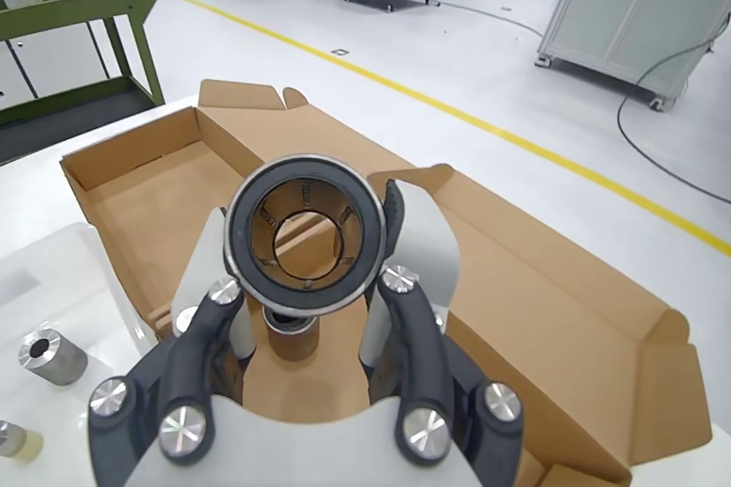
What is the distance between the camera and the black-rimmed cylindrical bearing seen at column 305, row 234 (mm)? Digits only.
356
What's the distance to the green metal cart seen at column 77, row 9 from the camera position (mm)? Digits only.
687
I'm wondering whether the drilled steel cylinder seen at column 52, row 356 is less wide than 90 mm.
Yes.
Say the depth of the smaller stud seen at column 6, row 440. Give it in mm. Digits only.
240
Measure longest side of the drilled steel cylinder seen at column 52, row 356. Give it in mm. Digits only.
63
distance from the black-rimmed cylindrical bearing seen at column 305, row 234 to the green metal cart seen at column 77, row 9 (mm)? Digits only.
778
